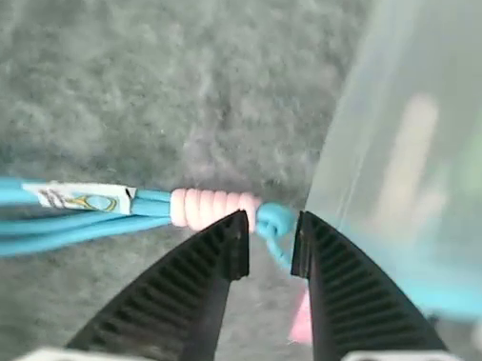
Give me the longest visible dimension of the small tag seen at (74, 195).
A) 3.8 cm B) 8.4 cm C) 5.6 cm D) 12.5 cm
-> A
